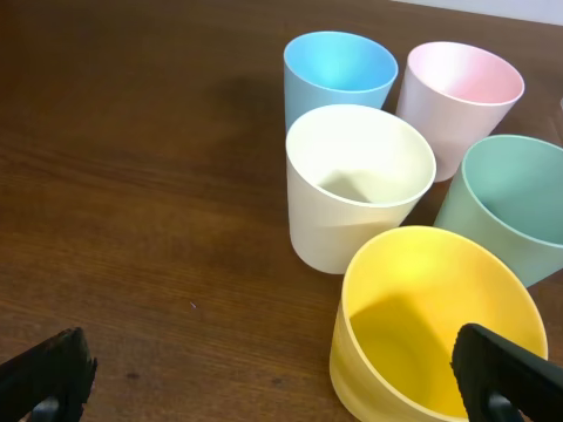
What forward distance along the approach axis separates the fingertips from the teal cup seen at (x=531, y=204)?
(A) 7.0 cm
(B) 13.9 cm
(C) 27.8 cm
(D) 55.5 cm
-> B
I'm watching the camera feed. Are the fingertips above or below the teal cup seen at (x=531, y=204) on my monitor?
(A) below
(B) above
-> A
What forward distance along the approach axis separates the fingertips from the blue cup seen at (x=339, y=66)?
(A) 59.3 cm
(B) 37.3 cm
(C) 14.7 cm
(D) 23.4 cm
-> D
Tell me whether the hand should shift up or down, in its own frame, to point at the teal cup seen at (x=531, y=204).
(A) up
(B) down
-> B
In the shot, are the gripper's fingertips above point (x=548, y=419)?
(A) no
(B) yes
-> B
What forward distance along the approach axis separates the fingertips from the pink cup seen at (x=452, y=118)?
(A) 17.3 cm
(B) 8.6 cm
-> A
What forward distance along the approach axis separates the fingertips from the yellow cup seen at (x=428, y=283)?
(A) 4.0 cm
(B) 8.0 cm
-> B
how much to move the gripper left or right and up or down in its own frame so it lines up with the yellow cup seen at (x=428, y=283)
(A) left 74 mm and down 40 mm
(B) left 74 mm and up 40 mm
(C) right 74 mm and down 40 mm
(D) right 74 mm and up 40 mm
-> C
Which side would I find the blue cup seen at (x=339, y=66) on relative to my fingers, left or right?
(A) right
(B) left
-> A
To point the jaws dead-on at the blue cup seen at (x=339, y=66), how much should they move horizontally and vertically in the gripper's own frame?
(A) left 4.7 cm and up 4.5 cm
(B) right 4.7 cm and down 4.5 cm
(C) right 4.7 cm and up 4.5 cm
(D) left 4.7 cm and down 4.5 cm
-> C
